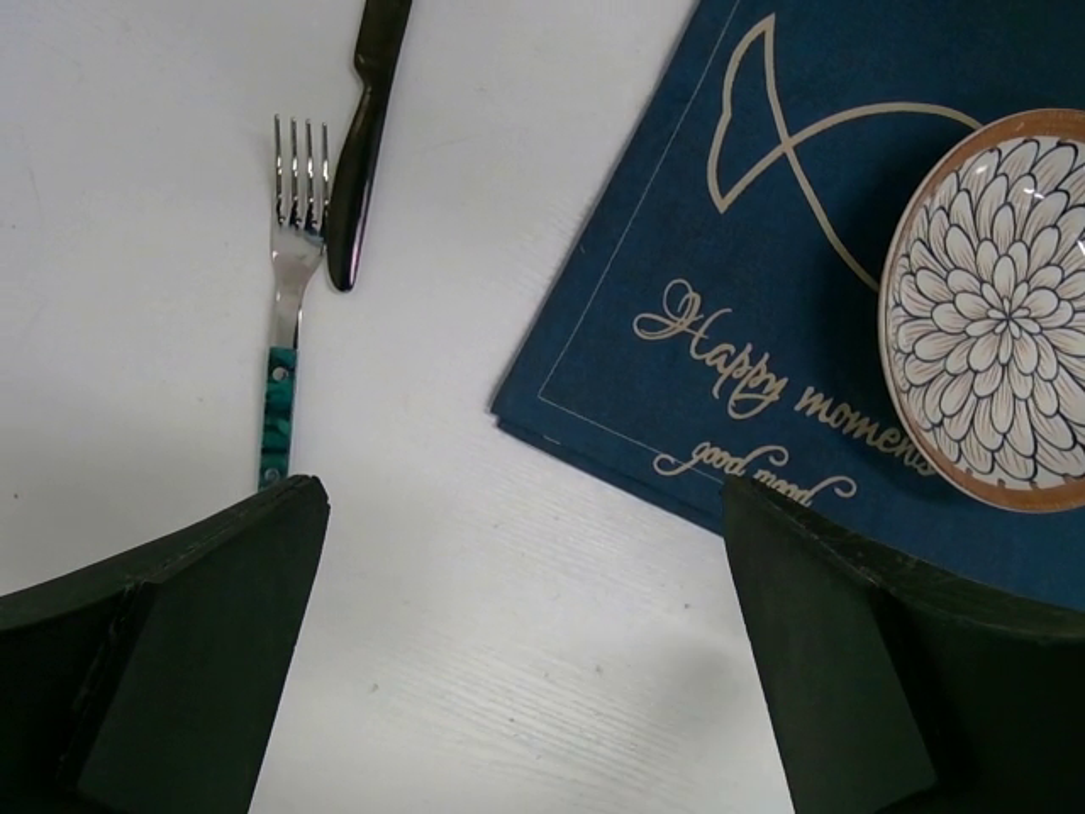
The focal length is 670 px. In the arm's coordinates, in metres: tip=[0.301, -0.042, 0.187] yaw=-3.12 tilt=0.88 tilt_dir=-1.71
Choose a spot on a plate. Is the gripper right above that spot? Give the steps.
Plate: pixel (980, 301)
Where the gripper would land: (466, 441)
Gap right in the picture ≈ 0.280 m
Gap up in the picture ≈ 0.073 m
Picture right, in the arm's axes = (cos(yaw), sin(yaw)) = (cos(-3.12), sin(-3.12)) = (-1.000, -0.022)
Picture up, in the arm's axes = (-sin(yaw), cos(yaw)) = (0.022, -1.000)
Move = gap right × picture right + gap up × picture up = 0.280 × (-1.000, -0.022) + 0.073 × (0.022, -1.000) = (-0.278, -0.079) m
Goal = tip + move = (0.301, -0.042) + (-0.278, -0.079) = (0.023, -0.121) m
Distance to move = √((-0.278)² + (-0.079)²) = 0.289 m
Lined up (within 0.02 m)? 0.289 ≥ 0.02, so no
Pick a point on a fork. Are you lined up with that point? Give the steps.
Fork: pixel (299, 216)
Where the gripper would land: (466, 441)
Gap right in the picture ≈ -0.075 m
Gap up in the picture ≈ 0.105 m
Picture right, in the arm's axes = (cos(yaw), sin(yaw)) = (cos(-3.12), sin(-3.12)) = (-1.000, -0.022)
Picture up, in the arm's axes = (-sin(yaw), cos(yaw)) = (0.022, -1.000)
Move = gap right × picture right + gap up × picture up = -0.075 × (-1.000, -0.022) + 0.105 × (0.022, -1.000) = (0.077, -0.103) m
Goal = tip + move = (0.301, -0.042) + (0.077, -0.103) = (0.378, -0.145) m
Distance to move = √(0.077² + (-0.103)²) = 0.129 m
Lined up (within 0.02 m)? 0.129 ≥ 0.02, so no
